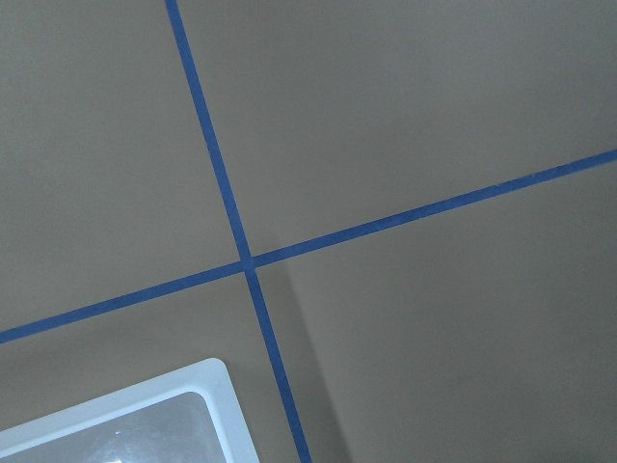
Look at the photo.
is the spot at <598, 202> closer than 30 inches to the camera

yep

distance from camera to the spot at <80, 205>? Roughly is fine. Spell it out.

fifteen inches

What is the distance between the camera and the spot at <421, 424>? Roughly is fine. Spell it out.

sixteen inches

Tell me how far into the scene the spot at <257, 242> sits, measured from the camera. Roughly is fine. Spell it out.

sixteen inches

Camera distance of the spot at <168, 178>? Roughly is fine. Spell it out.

fifteen inches

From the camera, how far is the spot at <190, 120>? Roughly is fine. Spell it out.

fifteen inches

